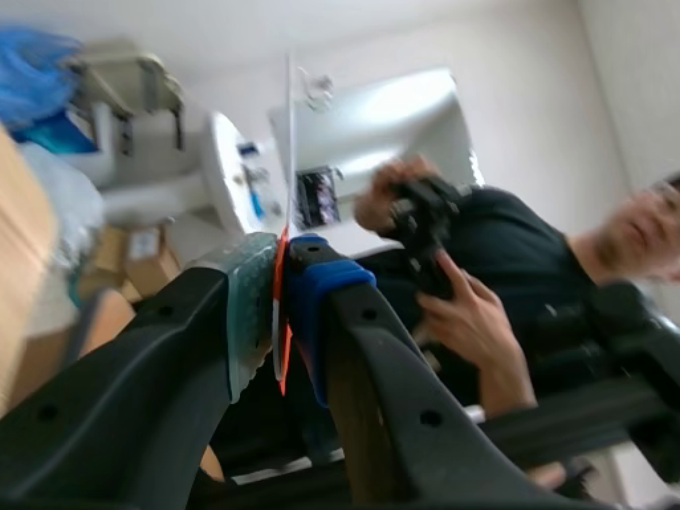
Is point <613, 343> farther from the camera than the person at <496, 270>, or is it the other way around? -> the person at <496, 270>
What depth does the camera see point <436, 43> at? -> 2.26 m
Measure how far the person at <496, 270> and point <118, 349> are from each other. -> 0.88 m
